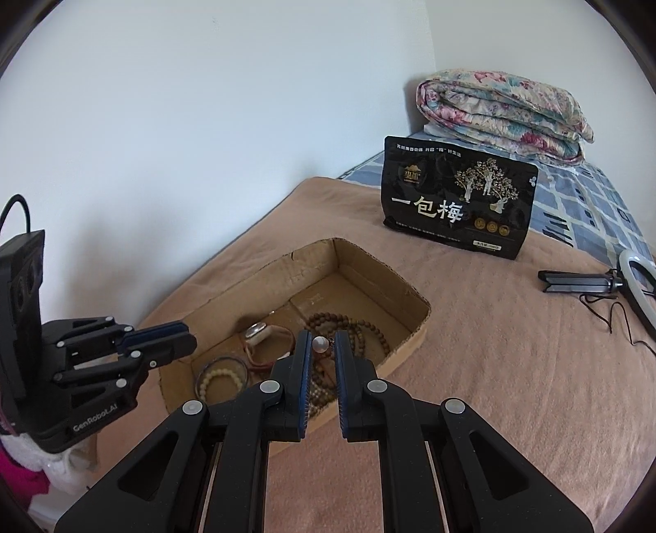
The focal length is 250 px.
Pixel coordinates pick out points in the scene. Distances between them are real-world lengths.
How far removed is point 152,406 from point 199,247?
28.5cm

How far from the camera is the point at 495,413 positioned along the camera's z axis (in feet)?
0.574

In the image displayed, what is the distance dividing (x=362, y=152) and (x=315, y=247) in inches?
20.71

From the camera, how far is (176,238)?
0.381 meters

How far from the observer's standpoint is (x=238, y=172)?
16.89 inches

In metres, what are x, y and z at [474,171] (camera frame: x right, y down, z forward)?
(0.207, -0.138, 0.278)

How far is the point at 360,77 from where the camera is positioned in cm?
56.6

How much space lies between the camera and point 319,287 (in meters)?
0.330

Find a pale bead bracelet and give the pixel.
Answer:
(222, 379)

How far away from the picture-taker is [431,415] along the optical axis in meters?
0.064

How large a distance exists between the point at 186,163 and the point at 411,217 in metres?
0.372

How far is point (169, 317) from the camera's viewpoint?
33.8cm

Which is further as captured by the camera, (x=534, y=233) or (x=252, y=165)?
(x=252, y=165)

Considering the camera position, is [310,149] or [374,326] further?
[310,149]

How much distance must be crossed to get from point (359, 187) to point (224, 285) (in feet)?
1.120

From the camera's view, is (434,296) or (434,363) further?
(434,296)

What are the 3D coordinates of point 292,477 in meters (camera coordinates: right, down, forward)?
(-0.028, 0.187, 0.173)

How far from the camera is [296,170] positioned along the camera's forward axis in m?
0.536

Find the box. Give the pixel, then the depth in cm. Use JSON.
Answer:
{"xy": [410, 293], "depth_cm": 23.3}
